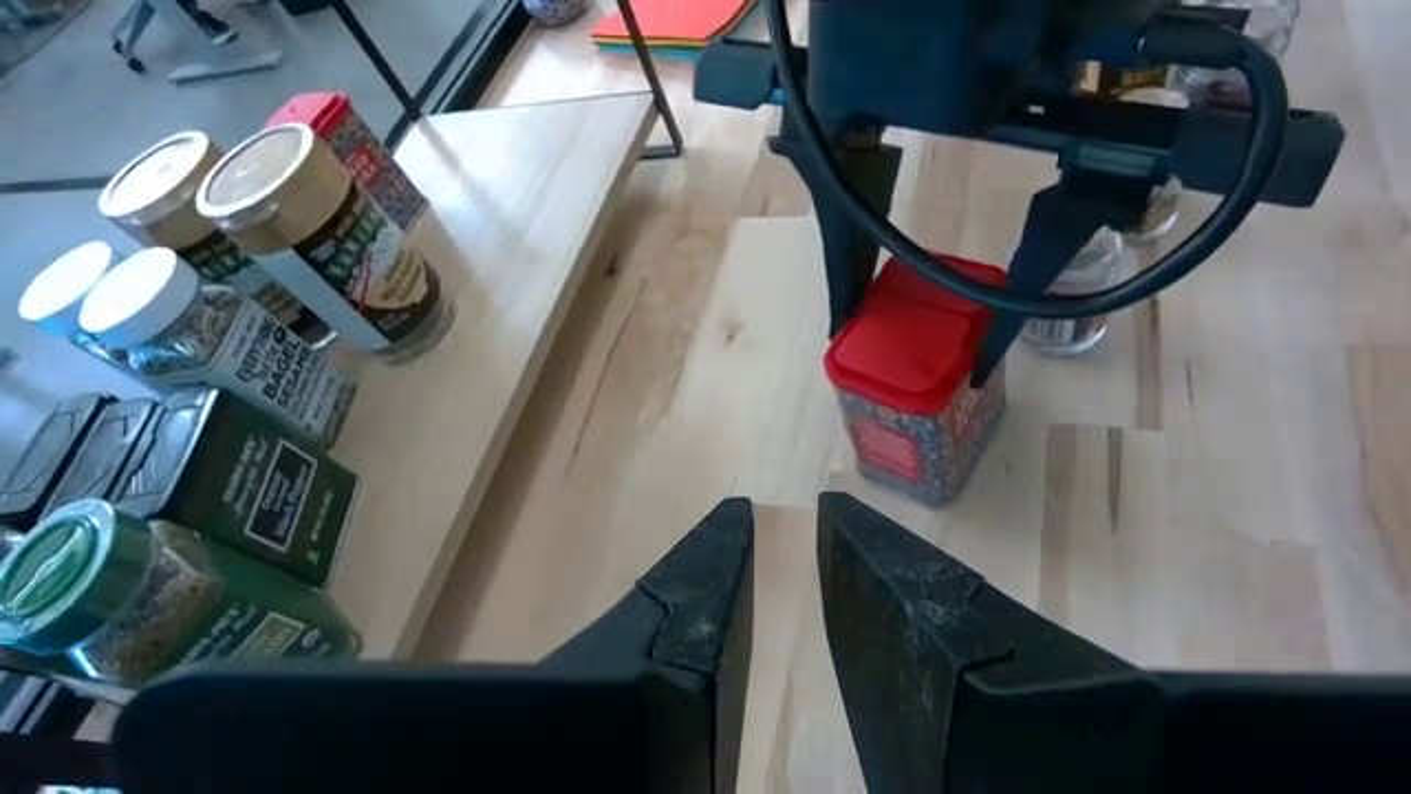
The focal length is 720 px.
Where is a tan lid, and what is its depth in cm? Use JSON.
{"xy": [155, 186], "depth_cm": 32.6}
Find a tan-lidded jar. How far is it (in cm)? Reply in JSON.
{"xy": [281, 197], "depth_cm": 29.3}
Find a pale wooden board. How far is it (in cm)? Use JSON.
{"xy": [516, 168], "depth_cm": 44.6}
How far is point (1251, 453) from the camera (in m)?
0.272
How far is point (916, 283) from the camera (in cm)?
26.0
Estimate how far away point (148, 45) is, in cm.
363.9
